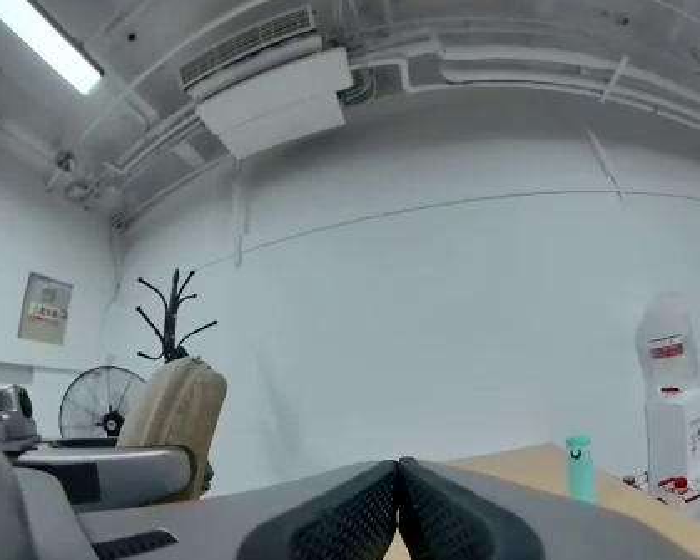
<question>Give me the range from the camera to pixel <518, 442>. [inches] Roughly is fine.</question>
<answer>37 inches.</answer>
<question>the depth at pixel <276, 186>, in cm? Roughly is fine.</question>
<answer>210 centimeters.</answer>
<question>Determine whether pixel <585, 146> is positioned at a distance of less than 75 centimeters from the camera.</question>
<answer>No.</answer>
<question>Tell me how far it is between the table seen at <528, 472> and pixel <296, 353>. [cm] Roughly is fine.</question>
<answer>135 centimeters.</answer>
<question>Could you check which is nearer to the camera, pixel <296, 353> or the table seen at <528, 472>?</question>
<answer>The table seen at <528, 472>.</answer>
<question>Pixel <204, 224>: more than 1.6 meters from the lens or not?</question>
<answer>Yes.</answer>
